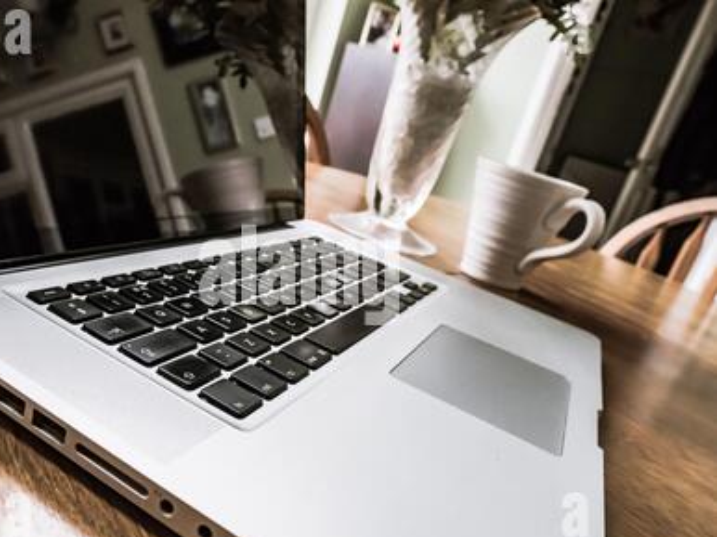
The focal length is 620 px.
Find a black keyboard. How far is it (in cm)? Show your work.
Location: (238, 316)
Edge pixels: (38, 305), (435, 287)
Size in pixels = √((435 − 38)² + (305 − 287)²) = 397 px
Real size ≈ 22.4 cm
Depth = focal length × real size / size in pixels = 620 × 22.4 / 397 = 35.0 cm
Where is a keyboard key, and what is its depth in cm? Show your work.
Location: (350, 329)
Edge pixels: (312, 342), (391, 311)
Size in pixels = √((391 − 312)² + (342 − 311)²) = 85 px
Real size ≈ 5.2 cm
Depth = focal length × real size / size in pixels = 620 × 5.2 / 85 = 37.9 cm
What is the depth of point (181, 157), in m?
0.424
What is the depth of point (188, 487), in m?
0.233
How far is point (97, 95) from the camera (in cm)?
36.6
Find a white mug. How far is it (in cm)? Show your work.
Location: (522, 223)
Edge pixels: (465, 248), (587, 192)
Size in pixels = √((587 − 465)² + (248 − 192)²) = 134 px
Real size ≈ 13.2 cm
Depth = focal length × real size / size in pixels = 620 × 13.2 / 134 = 61.1 cm
